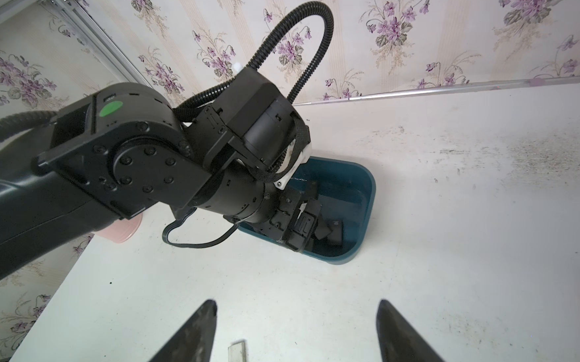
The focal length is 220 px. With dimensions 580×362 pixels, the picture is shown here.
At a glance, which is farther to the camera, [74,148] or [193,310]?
[193,310]

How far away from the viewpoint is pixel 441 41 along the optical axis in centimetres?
46.2

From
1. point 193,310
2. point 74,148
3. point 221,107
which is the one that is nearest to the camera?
point 74,148

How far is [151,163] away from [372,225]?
34.1cm

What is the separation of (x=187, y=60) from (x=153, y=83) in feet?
0.633

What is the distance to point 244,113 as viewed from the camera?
0.598ft

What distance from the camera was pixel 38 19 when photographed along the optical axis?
0.549 m

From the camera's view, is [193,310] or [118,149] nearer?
[118,149]

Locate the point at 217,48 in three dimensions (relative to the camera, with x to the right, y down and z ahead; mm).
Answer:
(-195, -331, 603)

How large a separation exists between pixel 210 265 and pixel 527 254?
0.508 m

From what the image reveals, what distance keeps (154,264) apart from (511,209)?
2.188 feet

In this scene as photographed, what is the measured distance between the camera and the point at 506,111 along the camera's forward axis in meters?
0.418

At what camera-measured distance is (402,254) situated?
34.3 centimetres

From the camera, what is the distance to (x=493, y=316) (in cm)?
27.3

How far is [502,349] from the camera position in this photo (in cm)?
25.6

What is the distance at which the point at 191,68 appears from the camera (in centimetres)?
67.1

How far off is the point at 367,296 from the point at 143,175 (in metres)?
0.325

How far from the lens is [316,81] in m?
0.596

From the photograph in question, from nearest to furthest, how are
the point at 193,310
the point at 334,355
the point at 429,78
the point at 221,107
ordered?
1. the point at 221,107
2. the point at 334,355
3. the point at 193,310
4. the point at 429,78

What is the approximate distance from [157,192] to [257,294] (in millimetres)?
282

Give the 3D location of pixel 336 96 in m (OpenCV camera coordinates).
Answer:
(0.128, -0.216, 0.612)

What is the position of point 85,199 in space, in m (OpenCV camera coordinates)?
(-0.133, 0.011, 0.145)

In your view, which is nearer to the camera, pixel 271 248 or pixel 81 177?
pixel 81 177
